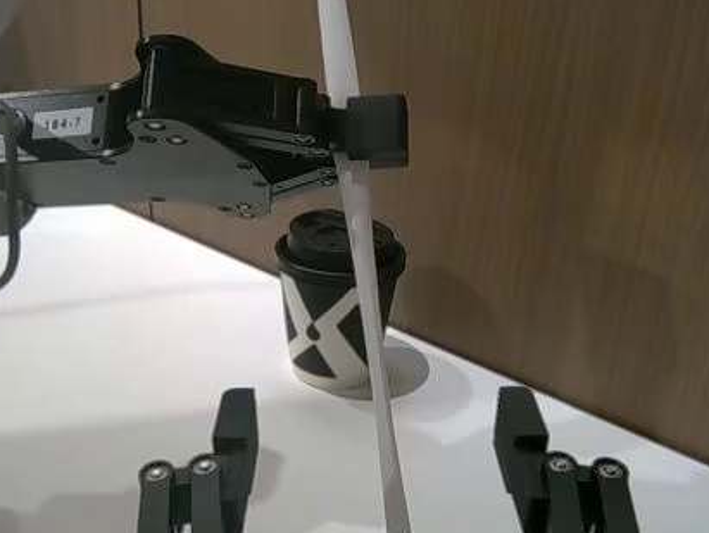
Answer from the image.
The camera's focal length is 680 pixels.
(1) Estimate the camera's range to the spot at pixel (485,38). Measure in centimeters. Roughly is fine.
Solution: 45 centimeters.
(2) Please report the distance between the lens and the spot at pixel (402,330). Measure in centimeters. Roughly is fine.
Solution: 56 centimeters.
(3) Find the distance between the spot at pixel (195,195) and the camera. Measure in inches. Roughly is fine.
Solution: 11 inches.
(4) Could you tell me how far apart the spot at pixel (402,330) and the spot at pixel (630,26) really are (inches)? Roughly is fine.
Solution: 11 inches.
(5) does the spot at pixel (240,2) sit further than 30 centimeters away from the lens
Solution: Yes.
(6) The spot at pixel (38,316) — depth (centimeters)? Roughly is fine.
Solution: 54 centimeters.
